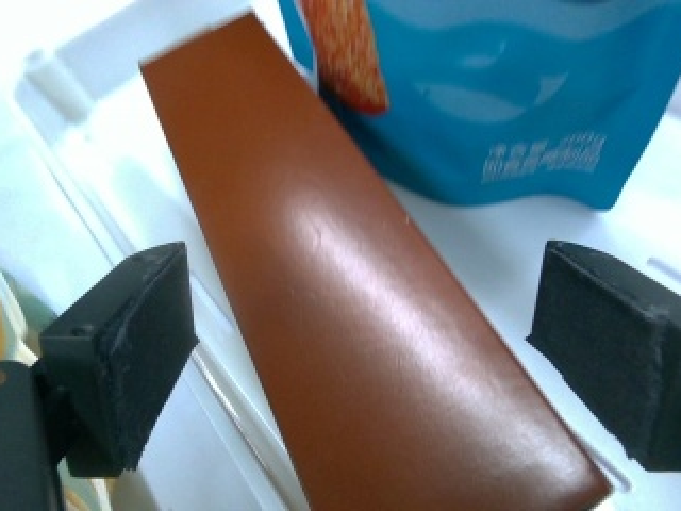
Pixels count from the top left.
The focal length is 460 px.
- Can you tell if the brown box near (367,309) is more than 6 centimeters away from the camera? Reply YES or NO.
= YES
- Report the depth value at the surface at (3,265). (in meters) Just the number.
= 0.211
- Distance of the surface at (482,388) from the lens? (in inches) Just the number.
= 3.6
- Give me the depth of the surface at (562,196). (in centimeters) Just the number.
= 17.0
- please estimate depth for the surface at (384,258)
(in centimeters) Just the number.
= 11.0
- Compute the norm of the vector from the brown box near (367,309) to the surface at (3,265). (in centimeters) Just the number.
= 19.4
